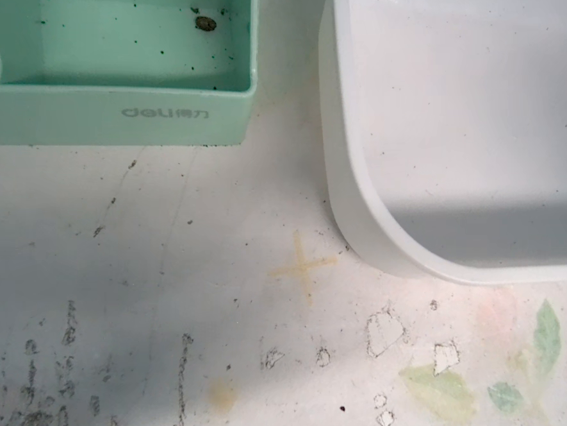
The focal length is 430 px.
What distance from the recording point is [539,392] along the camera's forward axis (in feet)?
0.682

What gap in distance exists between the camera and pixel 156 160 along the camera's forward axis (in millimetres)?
200

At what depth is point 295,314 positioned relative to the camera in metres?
0.196

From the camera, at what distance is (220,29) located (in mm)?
215

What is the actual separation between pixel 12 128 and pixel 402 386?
0.191 meters

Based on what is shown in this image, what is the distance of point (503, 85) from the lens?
24.1cm

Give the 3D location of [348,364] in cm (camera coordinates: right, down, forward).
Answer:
(3.1, 6.7, 19.4)

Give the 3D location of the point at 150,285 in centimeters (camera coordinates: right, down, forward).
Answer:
(-5.5, 3.0, 18.8)

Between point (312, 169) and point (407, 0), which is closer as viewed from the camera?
point (312, 169)

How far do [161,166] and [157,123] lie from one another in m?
0.023

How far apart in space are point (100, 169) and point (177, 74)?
5.2 cm

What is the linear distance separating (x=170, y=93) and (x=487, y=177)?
16.5cm

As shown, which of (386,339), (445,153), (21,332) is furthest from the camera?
(445,153)

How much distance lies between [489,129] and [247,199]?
0.458 ft

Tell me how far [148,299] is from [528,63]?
240 mm

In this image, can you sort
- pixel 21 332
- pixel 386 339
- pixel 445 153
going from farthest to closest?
pixel 445 153 > pixel 386 339 > pixel 21 332

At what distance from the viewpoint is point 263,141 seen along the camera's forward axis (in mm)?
211

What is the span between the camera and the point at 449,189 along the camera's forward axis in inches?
8.69

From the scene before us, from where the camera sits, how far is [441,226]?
0.215 meters

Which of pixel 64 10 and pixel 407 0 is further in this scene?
pixel 407 0

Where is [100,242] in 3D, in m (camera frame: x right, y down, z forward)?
(-0.074, 0.013, 0.189)

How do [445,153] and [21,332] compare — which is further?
[445,153]

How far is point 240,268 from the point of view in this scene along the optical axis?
0.196 meters
